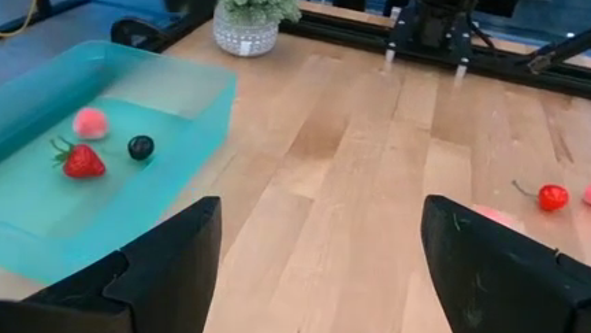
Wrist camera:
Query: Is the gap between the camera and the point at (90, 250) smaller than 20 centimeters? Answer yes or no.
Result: no
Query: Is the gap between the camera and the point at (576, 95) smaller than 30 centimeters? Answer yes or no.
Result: no
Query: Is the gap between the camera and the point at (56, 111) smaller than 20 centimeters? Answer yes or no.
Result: no
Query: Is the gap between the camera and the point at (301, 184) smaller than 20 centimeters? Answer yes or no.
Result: no
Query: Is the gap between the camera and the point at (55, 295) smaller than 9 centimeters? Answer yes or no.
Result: yes
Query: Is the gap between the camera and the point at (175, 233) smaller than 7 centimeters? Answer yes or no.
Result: no
